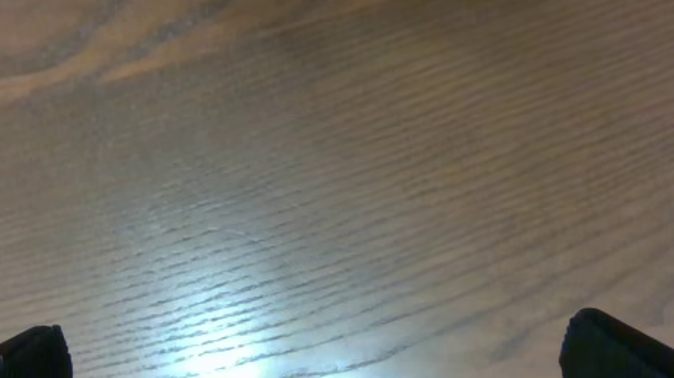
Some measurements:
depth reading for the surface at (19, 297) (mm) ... 221
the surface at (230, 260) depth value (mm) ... 223
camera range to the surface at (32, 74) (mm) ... 203
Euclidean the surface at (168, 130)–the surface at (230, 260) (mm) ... 68
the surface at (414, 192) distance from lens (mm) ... 221
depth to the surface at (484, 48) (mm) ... 211
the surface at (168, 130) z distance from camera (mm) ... 211
